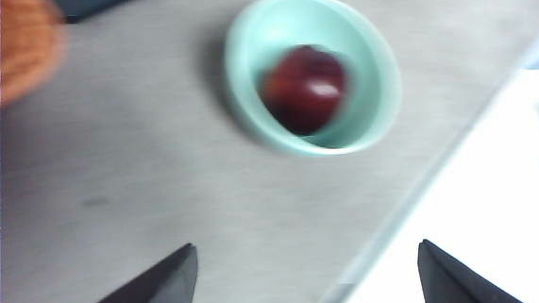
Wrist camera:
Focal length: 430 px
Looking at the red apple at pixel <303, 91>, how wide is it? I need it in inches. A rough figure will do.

2 in.

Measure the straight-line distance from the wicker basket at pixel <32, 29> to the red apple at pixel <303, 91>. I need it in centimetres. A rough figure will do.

15 cm.

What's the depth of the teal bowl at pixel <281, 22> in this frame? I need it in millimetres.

316 mm.

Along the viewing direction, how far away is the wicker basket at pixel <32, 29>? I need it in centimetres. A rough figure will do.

21 cm.

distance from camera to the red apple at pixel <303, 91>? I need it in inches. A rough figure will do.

11 in.

